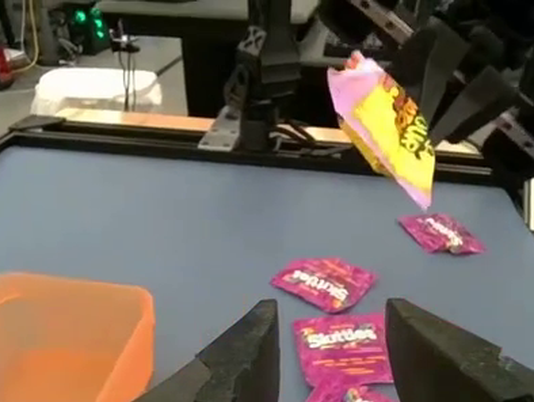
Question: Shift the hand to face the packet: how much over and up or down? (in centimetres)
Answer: 3.5 right / 3.7 up

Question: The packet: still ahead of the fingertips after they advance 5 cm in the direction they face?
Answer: yes

